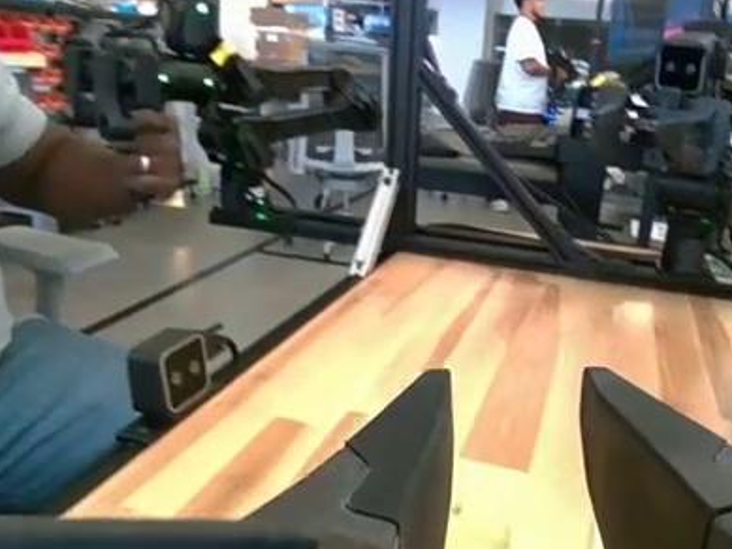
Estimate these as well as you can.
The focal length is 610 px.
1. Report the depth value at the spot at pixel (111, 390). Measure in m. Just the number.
0.898
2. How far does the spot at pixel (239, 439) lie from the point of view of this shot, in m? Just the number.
0.413
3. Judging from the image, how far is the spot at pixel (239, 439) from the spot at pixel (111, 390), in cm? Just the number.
55.7
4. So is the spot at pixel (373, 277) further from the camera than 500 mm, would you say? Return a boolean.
true
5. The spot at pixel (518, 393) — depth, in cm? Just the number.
46.7
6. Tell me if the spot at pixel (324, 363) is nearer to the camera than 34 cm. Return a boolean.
false
